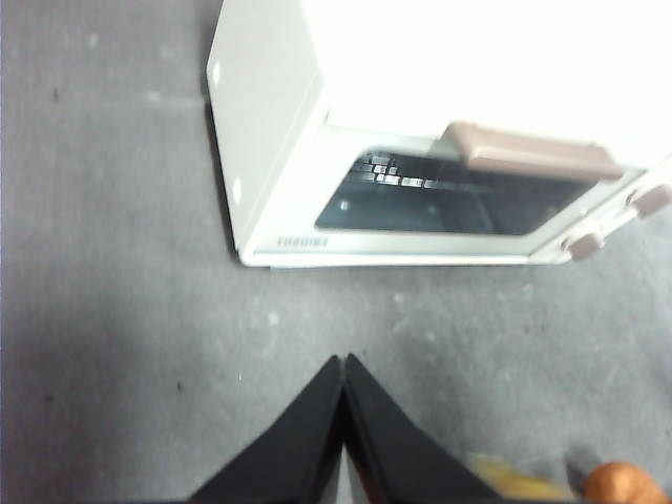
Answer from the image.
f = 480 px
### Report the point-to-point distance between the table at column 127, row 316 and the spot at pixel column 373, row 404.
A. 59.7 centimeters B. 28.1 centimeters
B

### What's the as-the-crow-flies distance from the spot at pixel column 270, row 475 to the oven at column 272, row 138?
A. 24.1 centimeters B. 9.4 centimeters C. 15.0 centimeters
A

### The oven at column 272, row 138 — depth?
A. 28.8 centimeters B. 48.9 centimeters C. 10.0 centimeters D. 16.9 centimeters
A

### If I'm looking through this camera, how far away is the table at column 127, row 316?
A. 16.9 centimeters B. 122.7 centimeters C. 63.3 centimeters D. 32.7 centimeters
D

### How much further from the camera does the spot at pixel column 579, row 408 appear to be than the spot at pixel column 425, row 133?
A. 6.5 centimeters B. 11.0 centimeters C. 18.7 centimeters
C

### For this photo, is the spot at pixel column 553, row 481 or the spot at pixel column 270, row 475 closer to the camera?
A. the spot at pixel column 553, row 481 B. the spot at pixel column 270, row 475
B

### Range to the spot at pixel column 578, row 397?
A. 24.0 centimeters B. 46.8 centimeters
B

